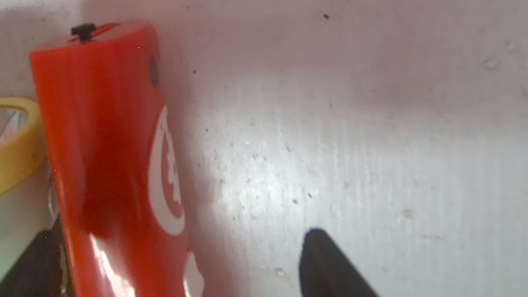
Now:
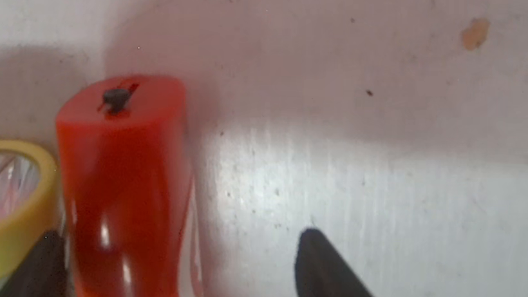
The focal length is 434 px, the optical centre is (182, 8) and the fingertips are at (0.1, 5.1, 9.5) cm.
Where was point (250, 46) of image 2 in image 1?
out of view
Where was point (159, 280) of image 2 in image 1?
[134, 195]
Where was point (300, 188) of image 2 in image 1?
[272, 117]
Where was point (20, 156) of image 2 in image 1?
[12, 109]
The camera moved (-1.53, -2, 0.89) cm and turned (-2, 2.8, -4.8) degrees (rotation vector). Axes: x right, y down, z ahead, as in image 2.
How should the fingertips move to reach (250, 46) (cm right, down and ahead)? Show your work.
Same point in image 1: out of view, so can't triangulate
Depth by eye ≈ 11.7 cm
Right of the camera = (x - centre x) * depth / focal length = (250 - 182) * 11.7 / 434 = 1.8 cm
Down from the camera = (y - centre y) * depth / focal length = (46 - 8) * 11.7 / 434 = 1.0 cm
From the fingertips = (right, down, depth) - fingertips = (1.8, 1.0, 11.7) - (0.1, 5.1, 9.5) = (1.7, -4.1, 2.2) cm
Would closing now pinch that exact spot? no
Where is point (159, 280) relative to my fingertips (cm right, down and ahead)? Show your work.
Same point in image 1: (134, 195)
Lens distortion: small
Corrected for the turn = (134, 195) rotated by (2, -2.8, 4.8) degrees = (98, 173)
Parallax in y = 173 - 280 = -107 px
Pixels from centre = 173 - 8 = 165 px
Depth = (focal length * move down - pixels from centre * move ahead) / parallax = (434 * (-2) - 165 * 0.89) / (-107) = (-868 - 146.85) / (-107) = -1014.85 / (-107) = 9.5 cm
Right of the camera ≈ -0.5 cm
Down from the camera ≈ 5.6 cm
From the fingertips = (right, down, depth) - fingertips = (-0.5, 5.6, 9.5) - (0.1, 5.1, 9.5) = (-0.6, 0.5, 0.0) cm
Would closing now pinch that exact spot? yes
